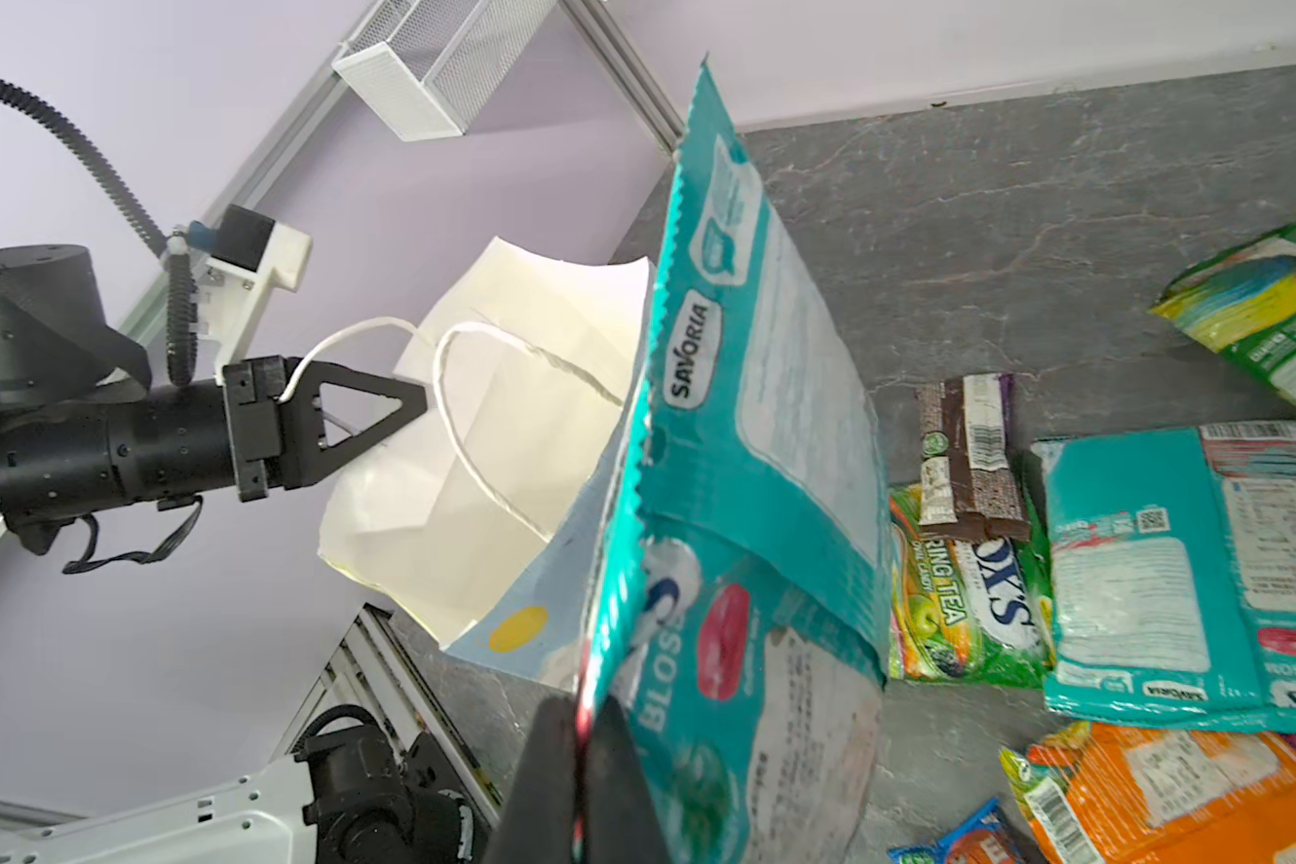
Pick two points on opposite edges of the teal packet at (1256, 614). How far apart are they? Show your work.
Actual size ~ 14.0 cm
Opposite edges: (1248, 422), (1262, 730)
Size in the image = sqrt((1262 - 1248)**2 + (730 - 422)**2) = 308 px
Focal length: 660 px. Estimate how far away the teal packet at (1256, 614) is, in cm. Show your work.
Depth = focal length * actual size / size in the image = 660 * 14.0 / 308 = 30.0 cm
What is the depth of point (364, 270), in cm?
73.9
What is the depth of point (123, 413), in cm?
33.1
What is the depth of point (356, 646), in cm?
78.0
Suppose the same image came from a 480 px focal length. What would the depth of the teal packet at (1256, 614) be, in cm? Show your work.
Depth = focal length * actual size / size in the image = 480 * 14.0 / 308 = 21.8 cm
